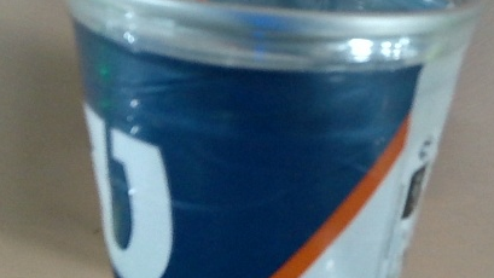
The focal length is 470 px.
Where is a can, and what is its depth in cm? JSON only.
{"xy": [269, 70], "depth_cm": 10.3}
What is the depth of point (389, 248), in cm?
11.6
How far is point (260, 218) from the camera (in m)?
0.097
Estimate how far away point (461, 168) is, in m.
0.194
